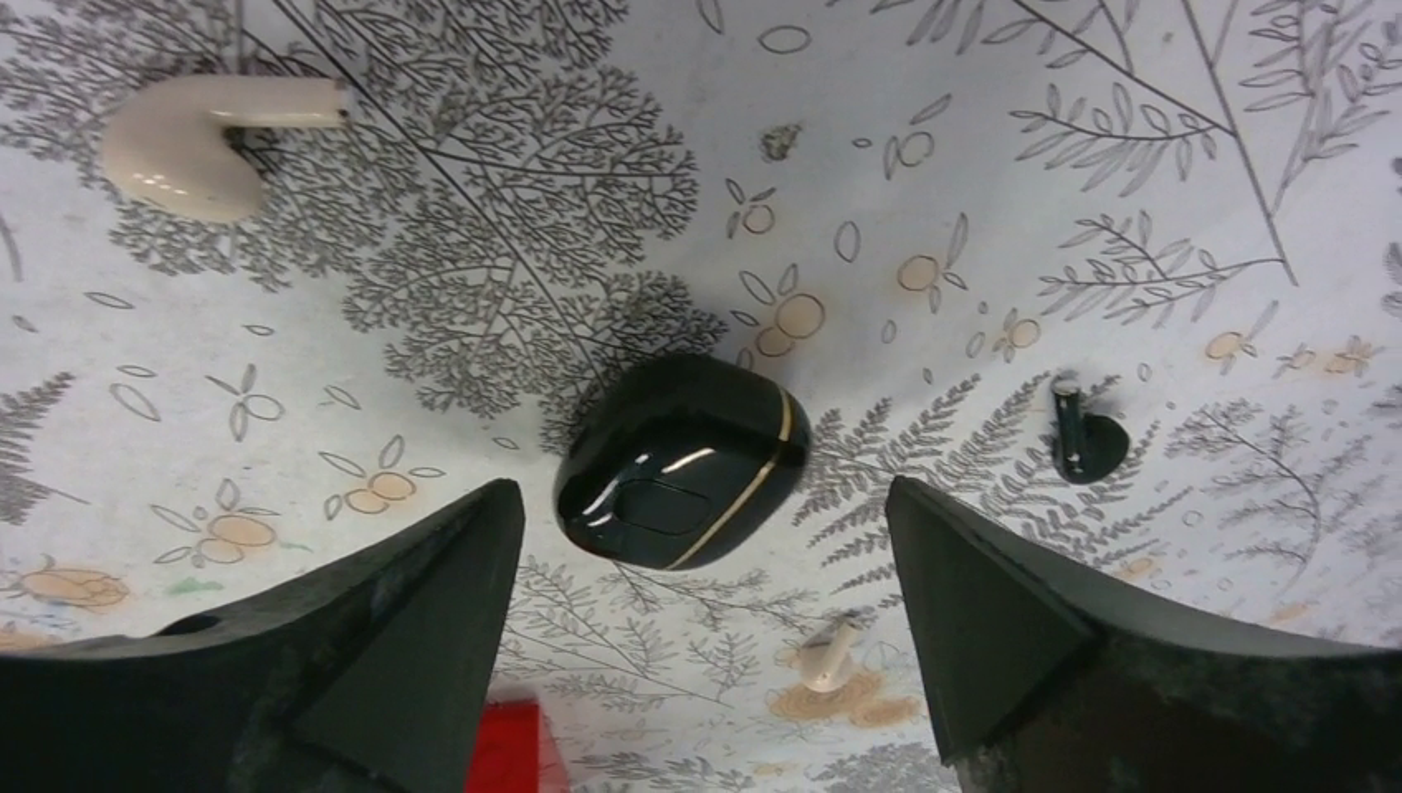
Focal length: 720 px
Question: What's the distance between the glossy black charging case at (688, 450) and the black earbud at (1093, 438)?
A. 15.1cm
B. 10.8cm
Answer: B.

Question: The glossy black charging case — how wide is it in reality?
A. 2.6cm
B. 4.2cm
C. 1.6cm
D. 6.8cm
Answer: B.

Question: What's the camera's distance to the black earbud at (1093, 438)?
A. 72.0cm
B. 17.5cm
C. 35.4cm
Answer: B.

